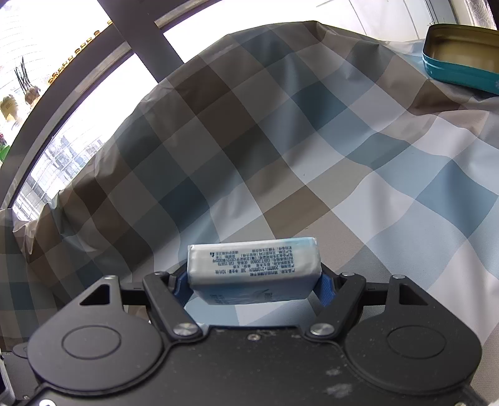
<question>Along whichever side is longest, how long is the white tissue pack at [254, 270]? Answer in a sentence.</question>
<answer>The estimate for the length of the white tissue pack at [254, 270] is 2.4 inches.</answer>
<question>What distance is the white tissue pack at [254, 270] from the camera at? Answer in a sentence.</question>
<answer>In camera coordinates, the white tissue pack at [254, 270] has a depth of 4.0 inches.</answer>
